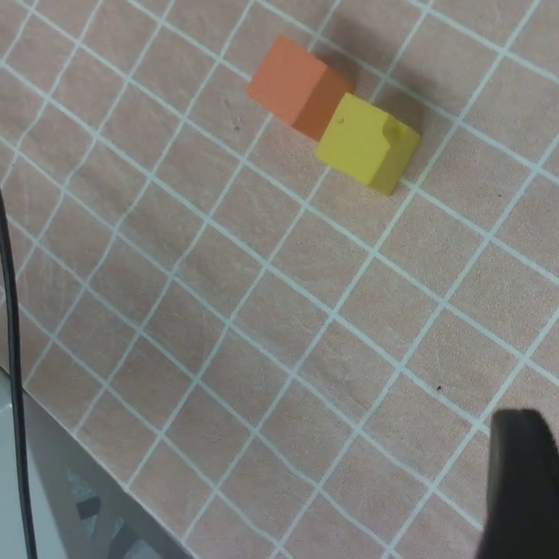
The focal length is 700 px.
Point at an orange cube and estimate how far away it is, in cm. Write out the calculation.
Location: (299, 88)
Edges: (261, 63), (333, 112)
Apparent span = √((333 − 261)² + (112 − 63)²) = 87 px
Actual span ≈ 4.6 cm
Depth = focal length × actual span ÷ apparent span = 700 × 4.6 ÷ 87 = 37.0 cm
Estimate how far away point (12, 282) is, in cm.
44.9
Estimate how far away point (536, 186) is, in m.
0.35
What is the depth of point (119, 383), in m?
0.44
